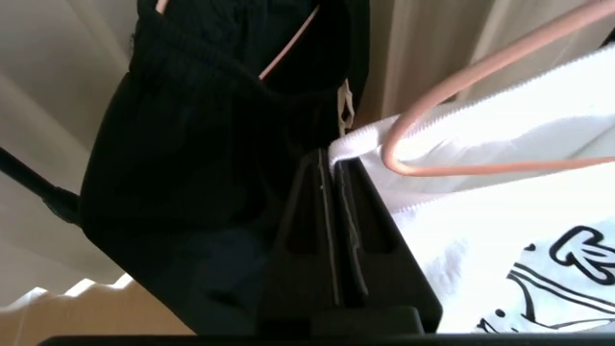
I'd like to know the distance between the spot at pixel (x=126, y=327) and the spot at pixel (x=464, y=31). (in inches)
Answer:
51.4 inches.
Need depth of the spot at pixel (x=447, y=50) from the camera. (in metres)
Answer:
0.563 metres.
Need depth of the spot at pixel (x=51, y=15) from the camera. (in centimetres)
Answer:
37.9 centimetres.
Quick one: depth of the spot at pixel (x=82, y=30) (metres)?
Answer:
0.395 metres.
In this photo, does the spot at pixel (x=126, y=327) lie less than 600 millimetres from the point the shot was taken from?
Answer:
No.
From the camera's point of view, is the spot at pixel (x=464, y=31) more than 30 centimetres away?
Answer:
Yes.
